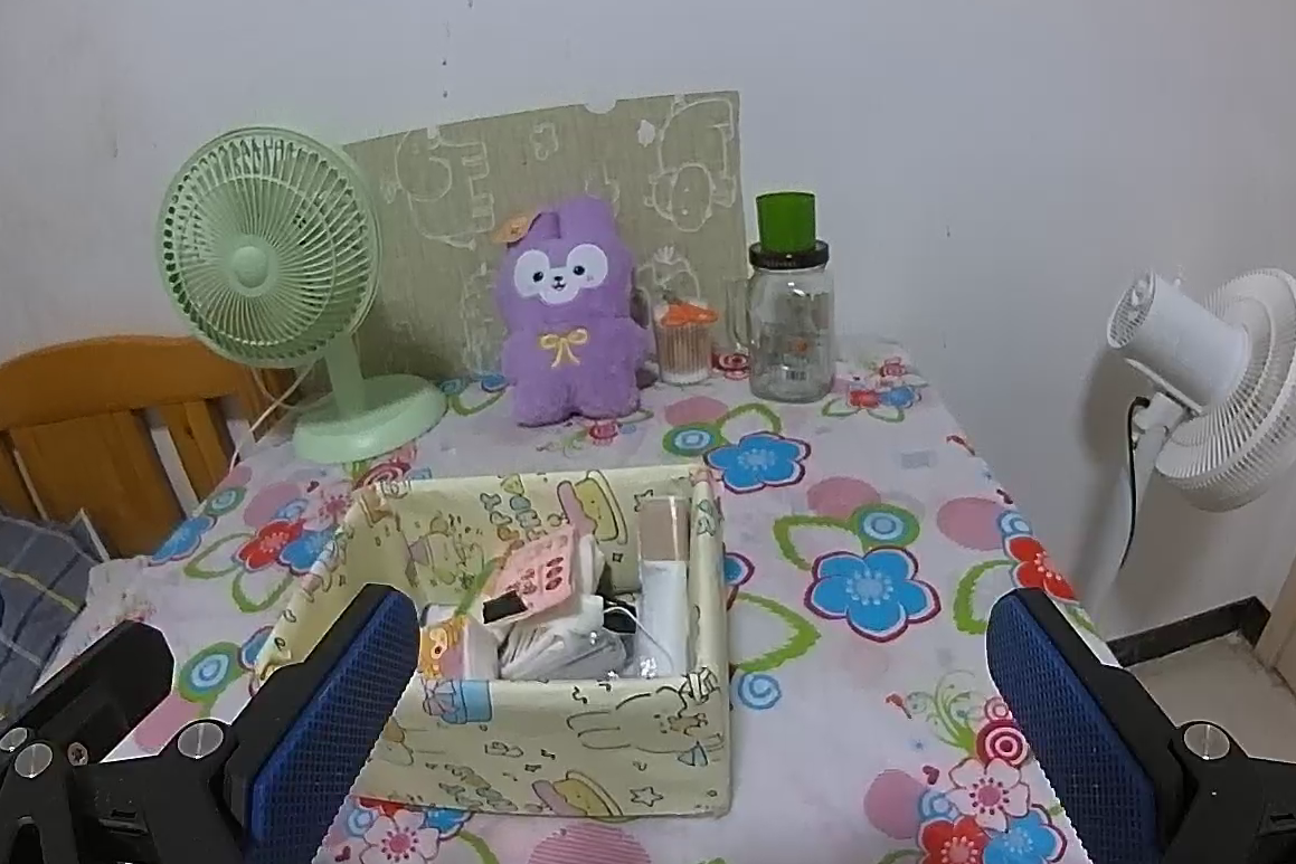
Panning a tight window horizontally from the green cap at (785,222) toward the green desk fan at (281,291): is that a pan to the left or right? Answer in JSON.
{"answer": "left"}

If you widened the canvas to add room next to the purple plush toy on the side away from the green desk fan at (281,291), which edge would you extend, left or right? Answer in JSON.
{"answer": "right"}

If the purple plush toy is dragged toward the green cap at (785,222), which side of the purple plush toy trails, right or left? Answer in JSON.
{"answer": "left"}

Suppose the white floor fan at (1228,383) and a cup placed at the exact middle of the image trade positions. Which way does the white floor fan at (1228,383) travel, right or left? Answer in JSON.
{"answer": "left"}

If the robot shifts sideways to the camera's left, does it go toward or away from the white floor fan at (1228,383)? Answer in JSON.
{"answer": "away from"}

